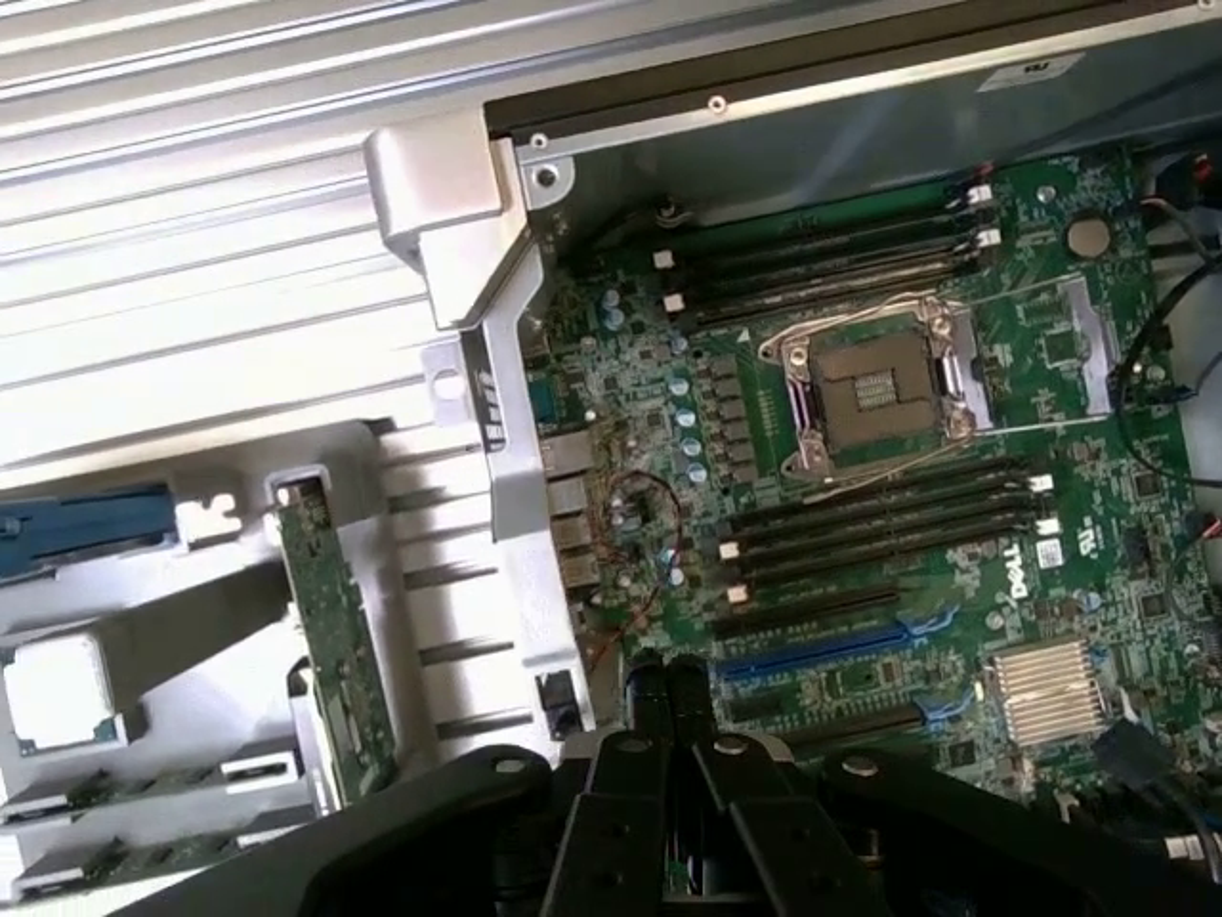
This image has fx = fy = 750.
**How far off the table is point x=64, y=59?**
It's 0.0 inches up.

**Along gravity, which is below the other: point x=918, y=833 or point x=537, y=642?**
It's point x=537, y=642.

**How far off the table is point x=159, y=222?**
It's 0.0 inches up.

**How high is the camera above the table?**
It's 14.5 inches up.

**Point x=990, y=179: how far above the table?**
Its height is 0.7 inches.

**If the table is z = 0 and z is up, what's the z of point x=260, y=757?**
It's 0.8 inches up.

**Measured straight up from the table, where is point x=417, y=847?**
It's 11.1 inches up.

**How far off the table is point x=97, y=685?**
Its height is 5.4 inches.

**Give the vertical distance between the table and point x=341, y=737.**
Its height is 2.5 inches.

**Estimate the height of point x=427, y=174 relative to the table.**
Its height is 6.4 inches.

